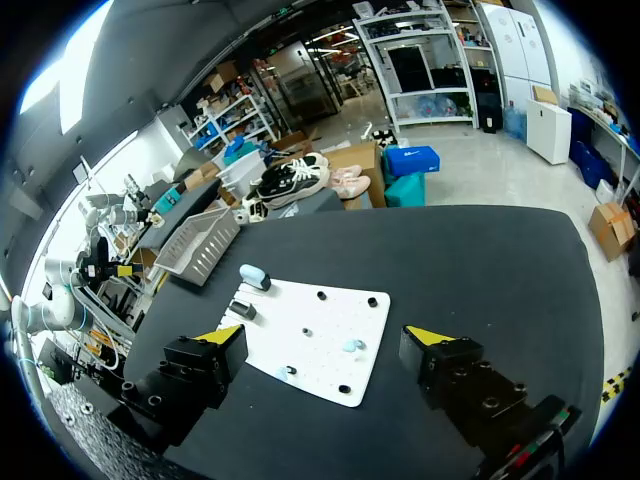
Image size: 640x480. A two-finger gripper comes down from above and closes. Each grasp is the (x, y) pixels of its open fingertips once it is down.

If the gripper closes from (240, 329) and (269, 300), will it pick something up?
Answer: Yes

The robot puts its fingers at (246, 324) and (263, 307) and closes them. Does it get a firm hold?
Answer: Yes

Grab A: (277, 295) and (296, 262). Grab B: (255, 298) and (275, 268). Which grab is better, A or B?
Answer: B

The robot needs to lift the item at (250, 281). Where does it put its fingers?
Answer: [[250, 293], [266, 269]]

